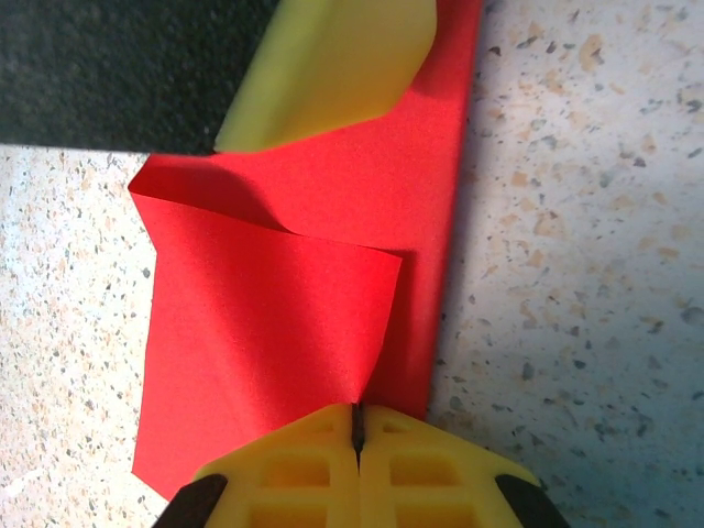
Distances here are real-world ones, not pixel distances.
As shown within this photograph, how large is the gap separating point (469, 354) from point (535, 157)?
0.128 feet

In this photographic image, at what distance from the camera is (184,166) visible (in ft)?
0.403

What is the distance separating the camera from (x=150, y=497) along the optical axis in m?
0.143

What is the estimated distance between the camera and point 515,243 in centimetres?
8.0

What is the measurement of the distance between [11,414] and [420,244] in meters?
0.216

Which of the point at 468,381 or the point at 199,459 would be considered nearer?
the point at 468,381

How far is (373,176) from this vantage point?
9.1 cm

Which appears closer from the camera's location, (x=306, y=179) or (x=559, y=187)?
(x=559, y=187)

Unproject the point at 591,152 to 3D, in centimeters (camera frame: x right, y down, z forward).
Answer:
(4.0, -2.0, 7.3)

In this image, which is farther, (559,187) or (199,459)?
(199,459)

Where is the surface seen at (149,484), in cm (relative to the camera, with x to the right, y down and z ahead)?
(-6.8, 7.2, 14.2)

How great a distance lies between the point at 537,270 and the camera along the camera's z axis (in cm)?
7.8

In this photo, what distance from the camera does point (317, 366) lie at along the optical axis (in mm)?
102

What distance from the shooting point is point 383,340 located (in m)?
0.092

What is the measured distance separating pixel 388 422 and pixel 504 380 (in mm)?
23

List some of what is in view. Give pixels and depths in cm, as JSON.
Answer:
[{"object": "sheet", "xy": [253, 330], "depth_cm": 11.1}]

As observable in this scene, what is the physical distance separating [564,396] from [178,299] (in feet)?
0.346

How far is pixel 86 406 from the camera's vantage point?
162 millimetres
